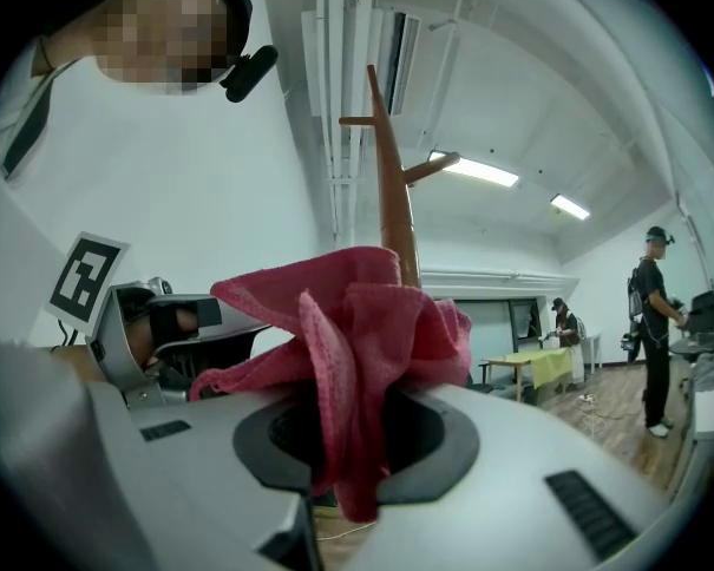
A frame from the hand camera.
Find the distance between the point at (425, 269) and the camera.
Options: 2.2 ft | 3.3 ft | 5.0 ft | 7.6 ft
7.6 ft
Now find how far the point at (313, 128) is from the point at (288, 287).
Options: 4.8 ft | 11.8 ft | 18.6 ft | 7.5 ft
7.5 ft
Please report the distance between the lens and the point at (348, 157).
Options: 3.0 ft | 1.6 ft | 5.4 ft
5.4 ft
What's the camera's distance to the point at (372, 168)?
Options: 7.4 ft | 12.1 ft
7.4 ft
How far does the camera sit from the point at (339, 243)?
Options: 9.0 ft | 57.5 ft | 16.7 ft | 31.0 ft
9.0 ft
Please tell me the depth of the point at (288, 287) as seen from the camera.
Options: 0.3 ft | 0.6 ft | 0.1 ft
0.3 ft
